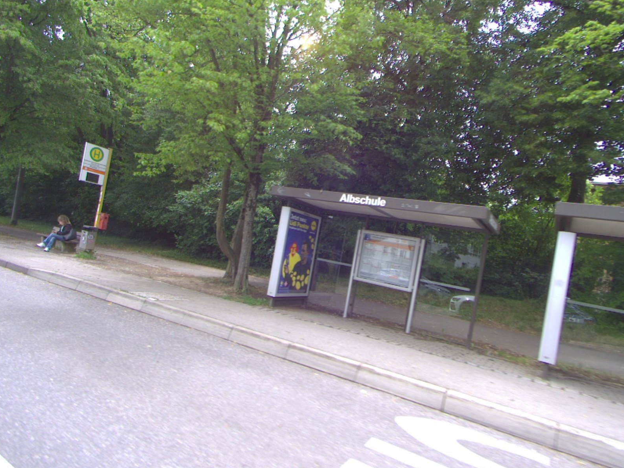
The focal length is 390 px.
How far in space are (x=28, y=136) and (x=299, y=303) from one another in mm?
14679

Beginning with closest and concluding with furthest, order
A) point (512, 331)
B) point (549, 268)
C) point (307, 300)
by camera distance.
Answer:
point (307, 300) < point (512, 331) < point (549, 268)

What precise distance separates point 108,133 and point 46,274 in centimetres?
2270

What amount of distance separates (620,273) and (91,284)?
13280 mm

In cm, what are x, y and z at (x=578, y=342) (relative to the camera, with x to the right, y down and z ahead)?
(687, 269, 961)

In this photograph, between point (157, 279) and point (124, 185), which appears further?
point (124, 185)

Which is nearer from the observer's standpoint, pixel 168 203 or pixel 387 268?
pixel 387 268

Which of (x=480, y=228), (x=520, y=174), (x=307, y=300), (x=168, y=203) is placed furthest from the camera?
(x=168, y=203)

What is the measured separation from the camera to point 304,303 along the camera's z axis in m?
9.32

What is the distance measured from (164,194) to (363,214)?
1520 centimetres

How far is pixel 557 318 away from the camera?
214 inches

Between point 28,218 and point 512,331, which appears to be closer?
point 512,331

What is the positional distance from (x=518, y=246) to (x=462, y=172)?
22.6 feet

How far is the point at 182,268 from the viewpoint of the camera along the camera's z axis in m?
14.3

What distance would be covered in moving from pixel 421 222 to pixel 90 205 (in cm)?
2509

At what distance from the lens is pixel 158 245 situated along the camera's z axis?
22625 millimetres

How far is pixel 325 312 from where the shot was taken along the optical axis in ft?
29.7

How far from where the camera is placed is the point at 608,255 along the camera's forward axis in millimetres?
10993

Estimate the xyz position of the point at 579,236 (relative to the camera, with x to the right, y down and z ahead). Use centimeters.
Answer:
(466, 4, 654)

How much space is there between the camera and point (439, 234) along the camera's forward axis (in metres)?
14.3

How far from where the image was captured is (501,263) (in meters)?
17.4

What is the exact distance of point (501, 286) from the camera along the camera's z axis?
50.8ft

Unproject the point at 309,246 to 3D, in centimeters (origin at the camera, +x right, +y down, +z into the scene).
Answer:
(-6, 29, 901)
